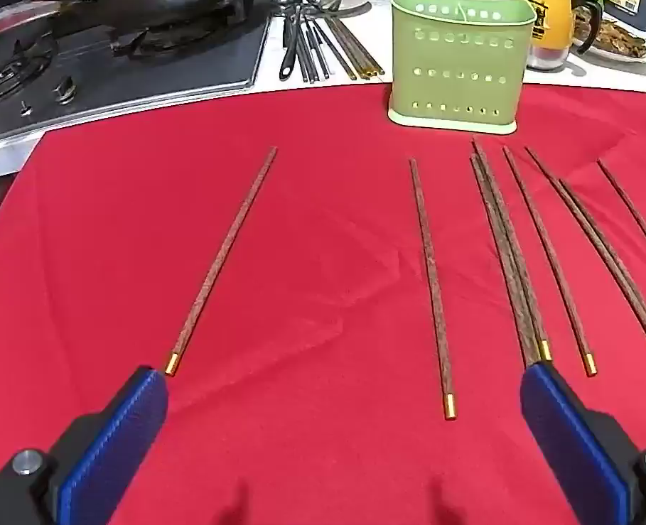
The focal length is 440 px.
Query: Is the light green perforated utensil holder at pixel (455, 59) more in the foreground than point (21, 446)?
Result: No.
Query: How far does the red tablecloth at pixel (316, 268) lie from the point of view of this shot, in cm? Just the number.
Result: 33.5
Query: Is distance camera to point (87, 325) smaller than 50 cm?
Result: Yes.
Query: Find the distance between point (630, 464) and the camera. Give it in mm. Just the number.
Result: 61
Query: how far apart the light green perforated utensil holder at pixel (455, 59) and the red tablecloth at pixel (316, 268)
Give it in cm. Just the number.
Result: 23.9
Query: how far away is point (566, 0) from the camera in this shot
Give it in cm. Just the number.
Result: 42.9
